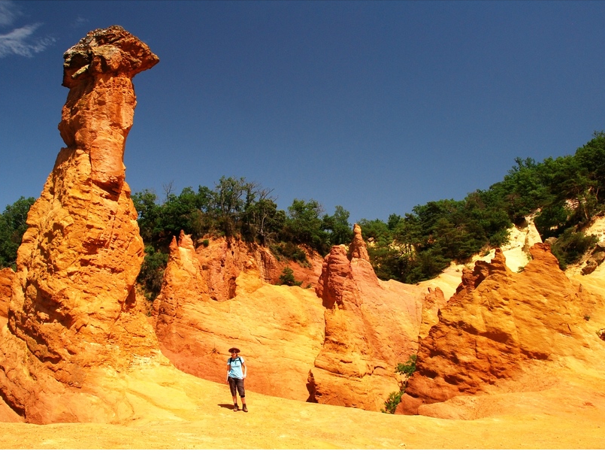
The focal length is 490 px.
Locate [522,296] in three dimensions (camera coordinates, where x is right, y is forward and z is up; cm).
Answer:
(482, 1093, -153)

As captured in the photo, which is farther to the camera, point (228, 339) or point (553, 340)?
point (228, 339)

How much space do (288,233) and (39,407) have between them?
127ft

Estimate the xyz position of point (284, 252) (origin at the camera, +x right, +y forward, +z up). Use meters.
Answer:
(-1.69, 45.14, -2.34)

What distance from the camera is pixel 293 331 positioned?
62.2 ft

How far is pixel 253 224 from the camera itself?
44216 mm

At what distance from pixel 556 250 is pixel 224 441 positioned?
86.5ft

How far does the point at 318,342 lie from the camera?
1881 centimetres

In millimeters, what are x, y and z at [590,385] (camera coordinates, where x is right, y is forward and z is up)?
(5440, 9503, -3011)

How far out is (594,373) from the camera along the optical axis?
9.87 meters

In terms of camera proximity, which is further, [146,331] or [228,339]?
[228,339]

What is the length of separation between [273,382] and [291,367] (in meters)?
0.93

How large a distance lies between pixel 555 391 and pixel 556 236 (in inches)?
1093

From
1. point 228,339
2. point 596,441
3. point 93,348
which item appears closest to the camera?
point 596,441

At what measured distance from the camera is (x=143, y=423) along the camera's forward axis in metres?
8.04

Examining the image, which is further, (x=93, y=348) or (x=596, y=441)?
(x=93, y=348)

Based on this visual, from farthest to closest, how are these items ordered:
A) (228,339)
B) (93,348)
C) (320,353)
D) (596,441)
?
(228,339), (320,353), (93,348), (596,441)

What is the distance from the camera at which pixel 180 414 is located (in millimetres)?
8738

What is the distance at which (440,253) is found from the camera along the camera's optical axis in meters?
34.6

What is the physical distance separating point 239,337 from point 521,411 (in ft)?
34.0

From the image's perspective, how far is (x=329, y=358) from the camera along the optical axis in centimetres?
1324

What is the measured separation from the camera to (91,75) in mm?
11440

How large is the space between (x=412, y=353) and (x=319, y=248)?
30.5m
